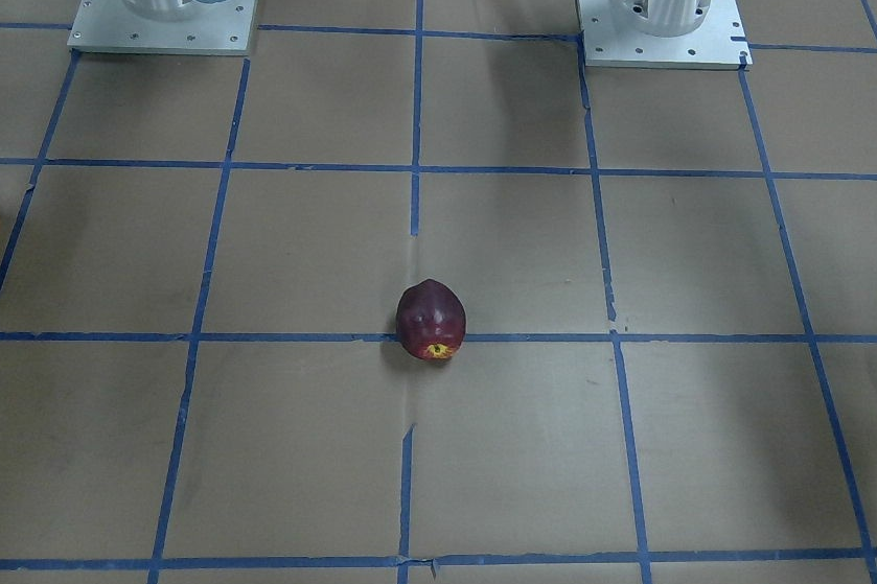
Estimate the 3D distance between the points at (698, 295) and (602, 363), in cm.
15.7
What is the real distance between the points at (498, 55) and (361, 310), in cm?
45.0
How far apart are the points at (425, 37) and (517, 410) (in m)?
0.574
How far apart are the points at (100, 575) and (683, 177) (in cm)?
81.5
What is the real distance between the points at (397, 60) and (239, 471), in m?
0.597
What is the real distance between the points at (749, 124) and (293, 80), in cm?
65.4
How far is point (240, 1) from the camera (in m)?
1.092
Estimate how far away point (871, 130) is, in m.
1.038
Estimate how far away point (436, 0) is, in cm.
112.9
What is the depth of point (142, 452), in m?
0.773
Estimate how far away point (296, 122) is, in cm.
99.8
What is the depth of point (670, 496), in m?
0.776
